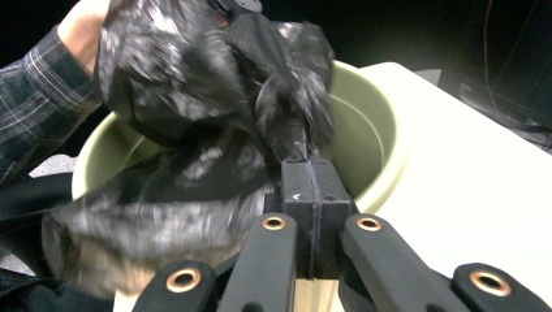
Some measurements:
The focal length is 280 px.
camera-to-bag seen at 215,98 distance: 14.6 cm
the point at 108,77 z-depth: 15.9 cm
